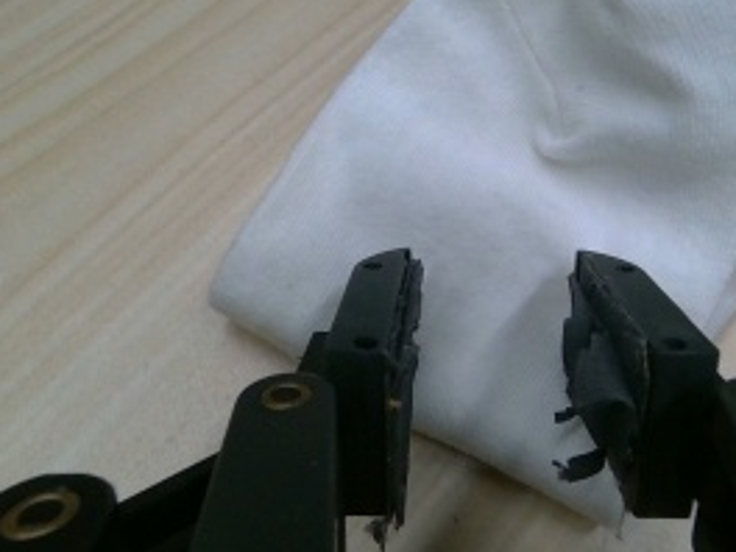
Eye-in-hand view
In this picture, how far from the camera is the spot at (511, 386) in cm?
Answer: 9.1 cm.
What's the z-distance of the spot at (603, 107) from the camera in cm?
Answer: 9.1 cm.
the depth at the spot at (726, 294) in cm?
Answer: 11.1 cm.
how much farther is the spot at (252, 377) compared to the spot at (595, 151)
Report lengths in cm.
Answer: 2.2 cm.
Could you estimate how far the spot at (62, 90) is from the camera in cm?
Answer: 15.0 cm.
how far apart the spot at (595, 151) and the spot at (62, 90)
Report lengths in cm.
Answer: 12.4 cm.
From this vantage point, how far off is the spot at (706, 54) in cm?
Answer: 8.4 cm.
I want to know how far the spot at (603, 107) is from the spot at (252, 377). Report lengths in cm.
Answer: 7.7 cm.
